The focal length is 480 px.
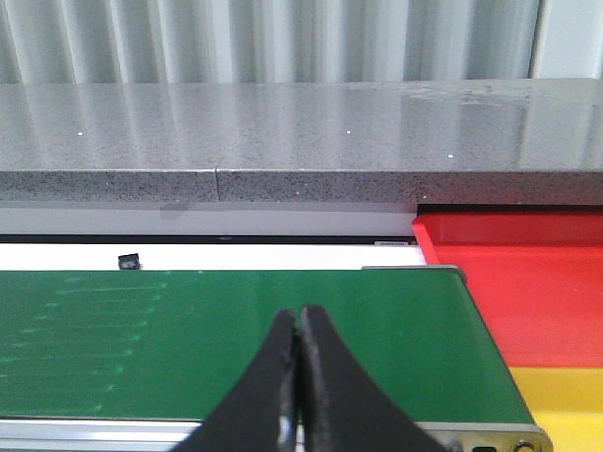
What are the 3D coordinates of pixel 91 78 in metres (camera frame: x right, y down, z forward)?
(-0.445, -0.313, 1.022)

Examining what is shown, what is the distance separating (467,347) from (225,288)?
0.17m

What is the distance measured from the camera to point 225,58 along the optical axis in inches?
39.18

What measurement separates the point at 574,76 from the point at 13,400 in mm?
1060

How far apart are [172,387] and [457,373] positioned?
158 mm

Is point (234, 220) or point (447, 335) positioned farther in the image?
point (234, 220)

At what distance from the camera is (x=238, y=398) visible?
0.08 meters

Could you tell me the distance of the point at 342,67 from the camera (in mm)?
1001

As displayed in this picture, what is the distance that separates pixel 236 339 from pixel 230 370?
0.094 ft

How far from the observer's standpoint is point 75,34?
0.99 meters

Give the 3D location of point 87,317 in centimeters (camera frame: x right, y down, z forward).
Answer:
(-14.6, 6.2, 33.2)

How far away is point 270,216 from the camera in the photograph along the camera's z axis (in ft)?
1.84

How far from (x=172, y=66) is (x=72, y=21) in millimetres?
215

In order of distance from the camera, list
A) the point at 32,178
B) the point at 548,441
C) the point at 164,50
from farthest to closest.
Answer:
the point at 164,50
the point at 32,178
the point at 548,441

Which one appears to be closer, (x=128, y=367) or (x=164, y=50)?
(x=128, y=367)

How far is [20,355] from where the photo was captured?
298mm

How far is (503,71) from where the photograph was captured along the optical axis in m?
0.99

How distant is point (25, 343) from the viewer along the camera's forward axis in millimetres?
310

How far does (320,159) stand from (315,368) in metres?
0.48

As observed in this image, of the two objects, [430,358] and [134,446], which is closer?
[134,446]

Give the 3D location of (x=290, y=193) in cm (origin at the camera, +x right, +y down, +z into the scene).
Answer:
(-1.2, -3.6, 53.1)

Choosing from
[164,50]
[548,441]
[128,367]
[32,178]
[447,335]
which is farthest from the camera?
[164,50]

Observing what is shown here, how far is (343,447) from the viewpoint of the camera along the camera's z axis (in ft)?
0.21
